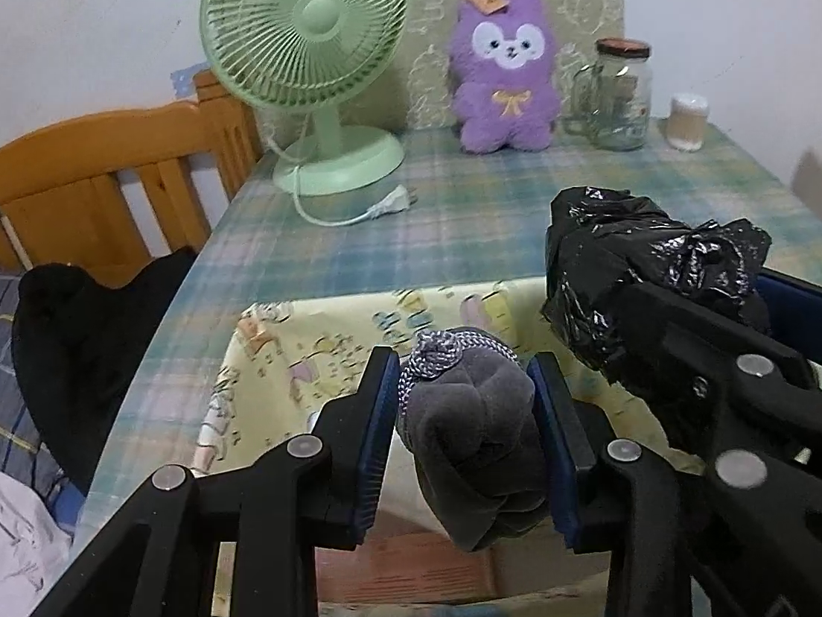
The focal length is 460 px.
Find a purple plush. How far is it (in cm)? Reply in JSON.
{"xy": [504, 53], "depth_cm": 53.1}
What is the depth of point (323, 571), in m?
0.18
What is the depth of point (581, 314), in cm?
12.4
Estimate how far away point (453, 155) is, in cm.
58.5
